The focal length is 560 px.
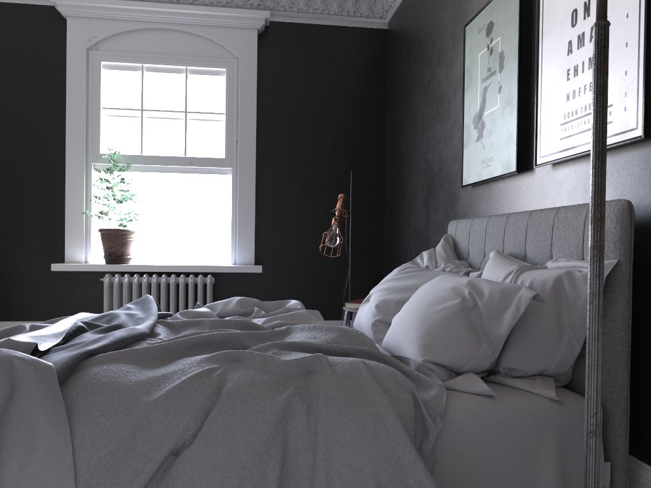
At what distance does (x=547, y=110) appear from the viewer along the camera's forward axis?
270cm

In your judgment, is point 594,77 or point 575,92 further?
point 575,92

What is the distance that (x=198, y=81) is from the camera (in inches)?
225

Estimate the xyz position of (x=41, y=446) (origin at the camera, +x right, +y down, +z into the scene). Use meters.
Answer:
(-0.83, 0.56, 1.64)

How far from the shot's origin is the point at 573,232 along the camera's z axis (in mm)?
2265

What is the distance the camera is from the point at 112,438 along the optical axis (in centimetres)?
170

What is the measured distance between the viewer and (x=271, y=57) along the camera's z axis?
5892 millimetres

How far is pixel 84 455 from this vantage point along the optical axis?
65.2 inches

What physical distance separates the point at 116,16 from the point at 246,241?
2.54 m

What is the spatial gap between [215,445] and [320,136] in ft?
15.2

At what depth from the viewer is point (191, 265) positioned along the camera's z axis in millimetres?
5522

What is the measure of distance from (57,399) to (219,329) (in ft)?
3.41

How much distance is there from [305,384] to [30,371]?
0.87 meters

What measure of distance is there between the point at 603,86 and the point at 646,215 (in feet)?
3.30

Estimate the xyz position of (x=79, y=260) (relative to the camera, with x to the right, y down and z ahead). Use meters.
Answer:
(-2.41, 0.05, 5.53)

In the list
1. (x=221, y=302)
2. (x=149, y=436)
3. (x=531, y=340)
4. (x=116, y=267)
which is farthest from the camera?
(x=116, y=267)

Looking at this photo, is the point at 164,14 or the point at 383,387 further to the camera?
the point at 164,14

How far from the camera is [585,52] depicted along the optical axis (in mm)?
2398

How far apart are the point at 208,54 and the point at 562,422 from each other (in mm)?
4980

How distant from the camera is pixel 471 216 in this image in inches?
147

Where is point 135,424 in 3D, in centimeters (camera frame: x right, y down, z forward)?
(-59, 52, 174)

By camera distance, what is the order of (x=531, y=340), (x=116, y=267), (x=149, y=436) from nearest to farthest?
(x=149, y=436) → (x=531, y=340) → (x=116, y=267)

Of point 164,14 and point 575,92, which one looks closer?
point 575,92
